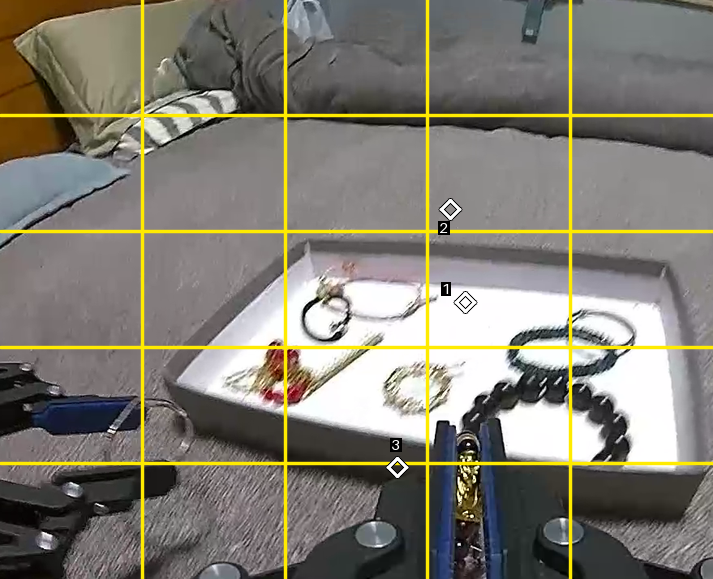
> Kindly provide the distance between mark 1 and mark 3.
165mm
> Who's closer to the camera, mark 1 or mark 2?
Mark 1
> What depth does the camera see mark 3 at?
218mm
